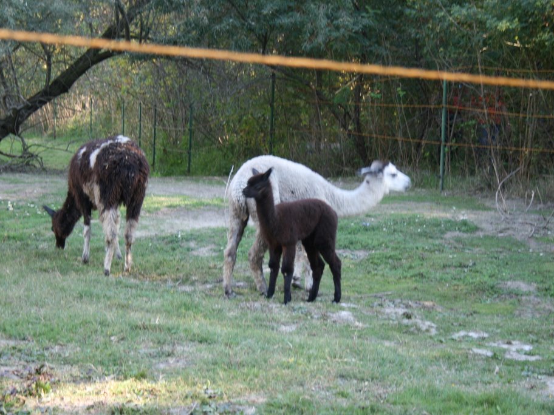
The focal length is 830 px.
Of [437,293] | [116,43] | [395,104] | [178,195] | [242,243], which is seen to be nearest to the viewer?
[116,43]

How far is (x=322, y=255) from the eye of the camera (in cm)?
818

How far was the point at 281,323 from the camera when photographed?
708 centimetres

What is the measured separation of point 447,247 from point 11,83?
474 inches

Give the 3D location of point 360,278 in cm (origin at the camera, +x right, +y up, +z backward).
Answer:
(96, -81, -950)

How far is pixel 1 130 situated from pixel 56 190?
505 cm

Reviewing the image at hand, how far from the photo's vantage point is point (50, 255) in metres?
9.80

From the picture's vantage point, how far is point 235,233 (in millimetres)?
8457

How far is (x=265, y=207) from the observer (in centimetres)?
764

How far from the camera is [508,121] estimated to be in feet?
51.5

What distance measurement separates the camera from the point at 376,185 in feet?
29.8

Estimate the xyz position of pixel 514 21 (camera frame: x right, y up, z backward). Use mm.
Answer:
(3952, 3102, -13805)

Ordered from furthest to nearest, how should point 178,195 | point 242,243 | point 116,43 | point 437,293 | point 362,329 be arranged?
1. point 178,195
2. point 242,243
3. point 437,293
4. point 362,329
5. point 116,43

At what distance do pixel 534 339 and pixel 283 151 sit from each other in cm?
1301

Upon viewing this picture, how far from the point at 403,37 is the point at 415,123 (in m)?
1.91

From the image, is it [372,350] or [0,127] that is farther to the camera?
[0,127]

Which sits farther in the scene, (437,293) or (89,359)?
(437,293)

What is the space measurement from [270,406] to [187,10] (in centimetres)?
1422

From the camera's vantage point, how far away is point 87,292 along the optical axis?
770 centimetres

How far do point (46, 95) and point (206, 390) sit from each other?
1568cm

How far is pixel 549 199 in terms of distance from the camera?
47.9 ft

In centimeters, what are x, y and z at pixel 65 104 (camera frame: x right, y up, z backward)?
(-722, 351, -2807)

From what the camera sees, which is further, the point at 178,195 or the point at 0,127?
the point at 0,127
